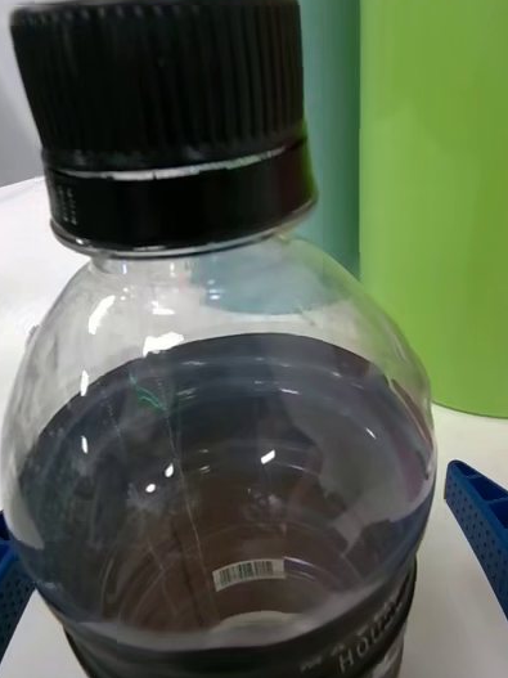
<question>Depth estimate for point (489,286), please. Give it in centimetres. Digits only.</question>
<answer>21.4</answer>
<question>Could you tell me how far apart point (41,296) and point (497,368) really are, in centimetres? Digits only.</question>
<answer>33.9</answer>
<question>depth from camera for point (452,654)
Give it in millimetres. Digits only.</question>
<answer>162</answer>
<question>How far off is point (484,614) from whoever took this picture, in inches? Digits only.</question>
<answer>6.8</answer>
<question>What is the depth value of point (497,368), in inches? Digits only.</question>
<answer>9.2</answer>
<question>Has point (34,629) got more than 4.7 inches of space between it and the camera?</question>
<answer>yes</answer>
